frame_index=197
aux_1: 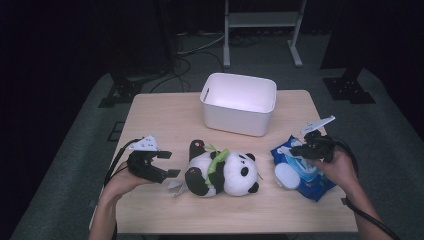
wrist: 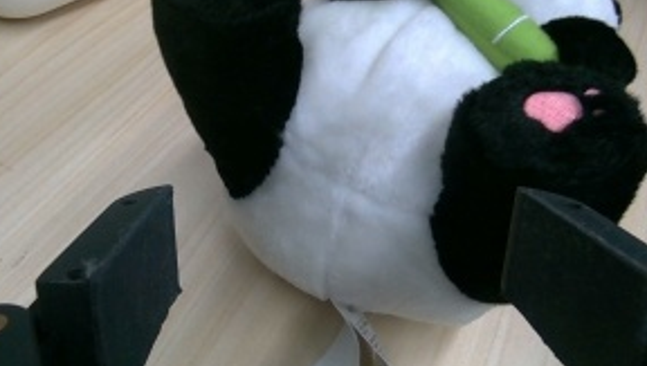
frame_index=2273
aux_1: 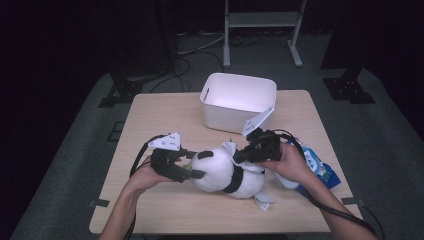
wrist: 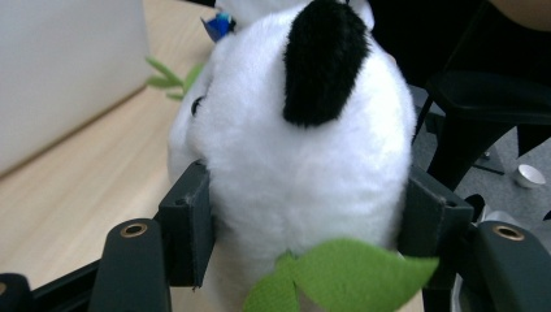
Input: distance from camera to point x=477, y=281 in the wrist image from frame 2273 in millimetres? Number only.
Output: 61
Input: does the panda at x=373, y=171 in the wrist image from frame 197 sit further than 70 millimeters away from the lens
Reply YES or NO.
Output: YES
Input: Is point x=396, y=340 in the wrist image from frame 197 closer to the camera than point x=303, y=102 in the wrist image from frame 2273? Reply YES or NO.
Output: NO
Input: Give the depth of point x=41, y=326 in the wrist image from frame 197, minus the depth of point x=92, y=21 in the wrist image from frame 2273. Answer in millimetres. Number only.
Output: -182
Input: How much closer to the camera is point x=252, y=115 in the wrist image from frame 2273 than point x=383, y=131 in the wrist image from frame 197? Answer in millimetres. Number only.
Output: 72
